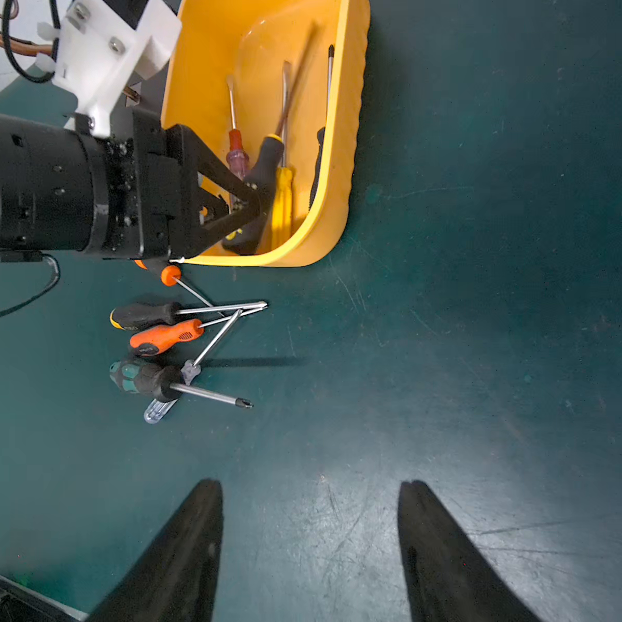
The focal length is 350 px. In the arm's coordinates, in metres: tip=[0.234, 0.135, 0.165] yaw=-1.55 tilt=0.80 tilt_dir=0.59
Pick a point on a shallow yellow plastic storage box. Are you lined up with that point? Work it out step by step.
Shallow yellow plastic storage box: at (238, 37)
Where the gripper would land if lowered vertically: (413, 430)
Error right in the image ≈ -0.141 m
Error up in the image ≈ 0.334 m
Image right, in the arm's axes = (cos(yaw), sin(yaw)) = (cos(-1.55), sin(-1.55)) = (0.021, -1.000)
Image up, in the arm's axes = (-sin(yaw), cos(yaw)) = (1.000, 0.021)
Move = error right * image right + error up * image up = -0.141 * (0.021, -1.000) + 0.334 * (1.000, 0.021) = (0.331, 0.148) m
Goal = tip + move = (0.234, 0.135) + (0.331, 0.148) = (0.565, 0.283) m
Length of the move = sqrt(0.331^2 + 0.148^2) = 0.363 m
Lined up (within 0.02 m)? 0.363 >= 0.02, so no
